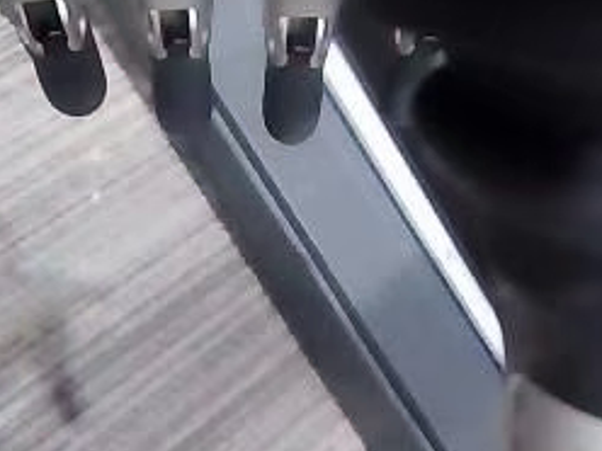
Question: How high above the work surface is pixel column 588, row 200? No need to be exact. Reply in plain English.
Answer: Pixel column 588, row 200 is 550 mm above the work surface.

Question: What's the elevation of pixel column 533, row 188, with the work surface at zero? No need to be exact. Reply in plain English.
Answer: Measured up from the work surface, pixel column 533, row 188 is at 546 mm.

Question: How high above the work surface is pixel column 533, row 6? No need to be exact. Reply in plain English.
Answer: Pixel column 533, row 6 is 557 mm above the work surface.

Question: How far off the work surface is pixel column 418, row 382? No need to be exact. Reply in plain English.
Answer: Measured up from the work surface, pixel column 418, row 382 is at 124 mm.

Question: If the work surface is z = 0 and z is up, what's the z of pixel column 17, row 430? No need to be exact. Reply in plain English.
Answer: Relative to the work surface, the height of pixel column 17, row 430 is 0 mm.

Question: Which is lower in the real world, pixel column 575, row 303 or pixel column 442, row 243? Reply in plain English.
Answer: The one that's lower is pixel column 442, row 243.

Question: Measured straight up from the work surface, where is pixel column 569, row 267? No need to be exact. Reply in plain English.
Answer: Pixel column 569, row 267 is 544 mm above the work surface.

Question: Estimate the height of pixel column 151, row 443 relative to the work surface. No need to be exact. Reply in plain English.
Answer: Pixel column 151, row 443 is 0 mm above the work surface.

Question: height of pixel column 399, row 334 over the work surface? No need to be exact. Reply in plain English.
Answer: Measured up from the work surface, pixel column 399, row 334 is at 123 mm.

